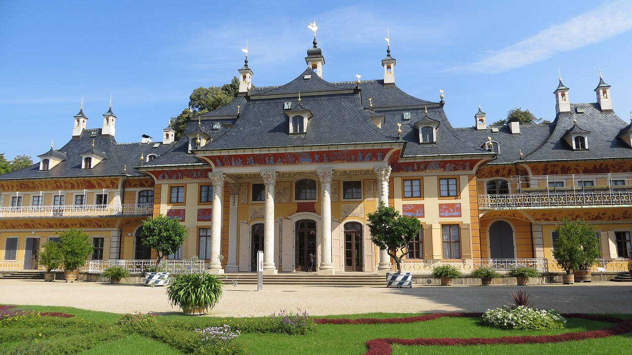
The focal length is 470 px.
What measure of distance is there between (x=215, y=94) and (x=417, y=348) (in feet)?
136

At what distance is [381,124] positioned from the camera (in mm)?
31203

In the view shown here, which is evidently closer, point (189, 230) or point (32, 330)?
point (32, 330)

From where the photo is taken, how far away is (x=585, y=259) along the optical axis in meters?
25.5

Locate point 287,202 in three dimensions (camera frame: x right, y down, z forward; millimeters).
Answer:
(-1869, 1625, 30969)

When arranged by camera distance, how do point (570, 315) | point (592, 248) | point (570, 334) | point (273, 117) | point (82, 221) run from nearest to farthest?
point (570, 334) < point (570, 315) < point (592, 248) < point (273, 117) < point (82, 221)

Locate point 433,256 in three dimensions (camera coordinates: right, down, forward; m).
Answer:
(7.31, 4.91, 29.22)

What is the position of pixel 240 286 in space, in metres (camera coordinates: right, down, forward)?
(-4.03, 5.78, 25.03)

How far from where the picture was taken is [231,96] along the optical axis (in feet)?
154

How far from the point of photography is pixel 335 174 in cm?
3011

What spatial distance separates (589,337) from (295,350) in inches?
239

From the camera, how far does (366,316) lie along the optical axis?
12.6m

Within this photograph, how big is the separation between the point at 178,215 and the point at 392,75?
63.3 feet

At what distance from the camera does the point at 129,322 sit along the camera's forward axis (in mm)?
11195

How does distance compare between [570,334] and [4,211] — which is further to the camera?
[4,211]

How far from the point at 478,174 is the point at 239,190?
16.5m

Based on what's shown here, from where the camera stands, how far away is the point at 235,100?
122ft

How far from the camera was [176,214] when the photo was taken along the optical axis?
32594 mm

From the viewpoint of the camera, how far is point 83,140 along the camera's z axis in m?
42.2

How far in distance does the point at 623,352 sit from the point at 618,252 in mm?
25655

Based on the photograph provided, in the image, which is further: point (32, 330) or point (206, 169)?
point (206, 169)

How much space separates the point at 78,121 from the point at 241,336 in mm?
40205

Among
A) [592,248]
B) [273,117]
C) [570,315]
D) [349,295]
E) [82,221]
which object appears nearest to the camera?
[570,315]
